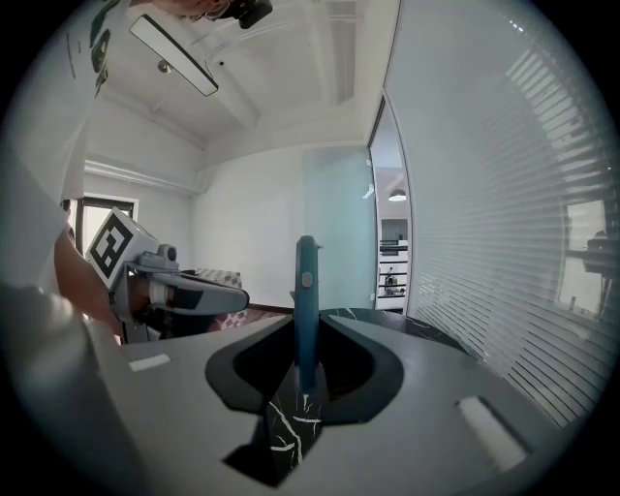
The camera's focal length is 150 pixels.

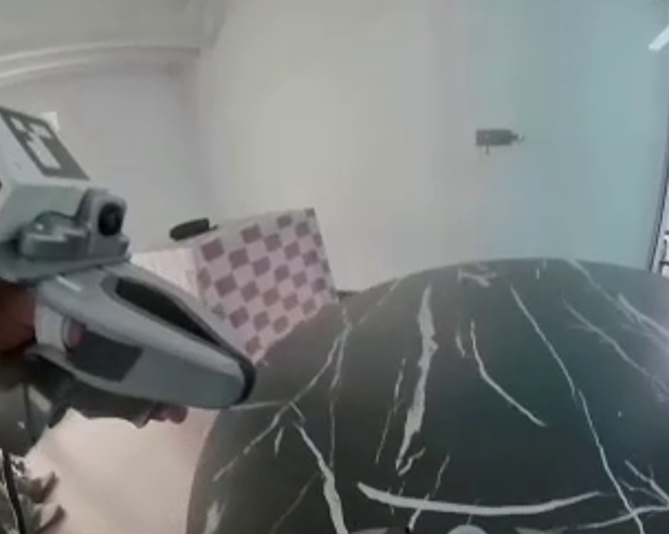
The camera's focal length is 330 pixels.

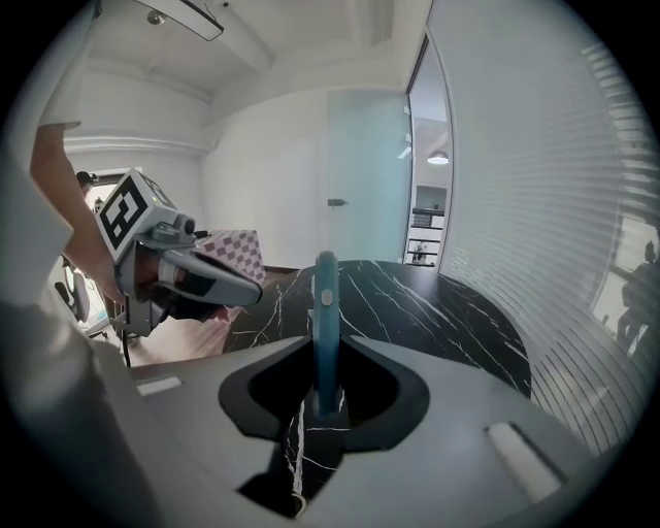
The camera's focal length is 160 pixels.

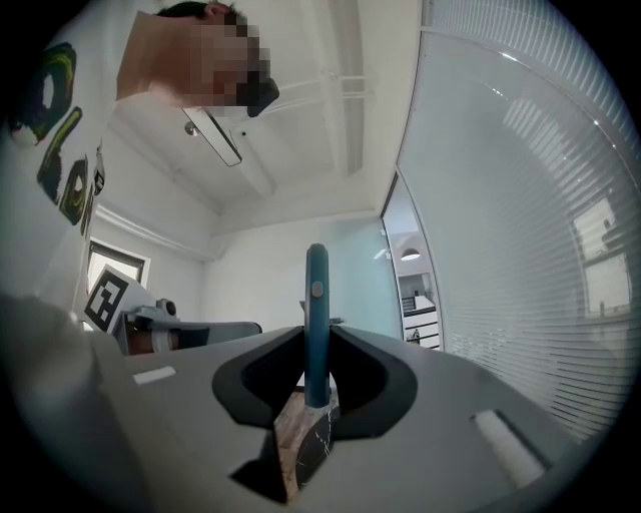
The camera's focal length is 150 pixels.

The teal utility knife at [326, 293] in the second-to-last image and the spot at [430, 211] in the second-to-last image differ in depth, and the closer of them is the teal utility knife at [326, 293] in the second-to-last image.
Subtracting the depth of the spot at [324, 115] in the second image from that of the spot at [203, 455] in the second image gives -180cm.
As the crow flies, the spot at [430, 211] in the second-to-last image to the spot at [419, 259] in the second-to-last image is 70cm.
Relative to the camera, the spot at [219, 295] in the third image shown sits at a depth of 13cm.
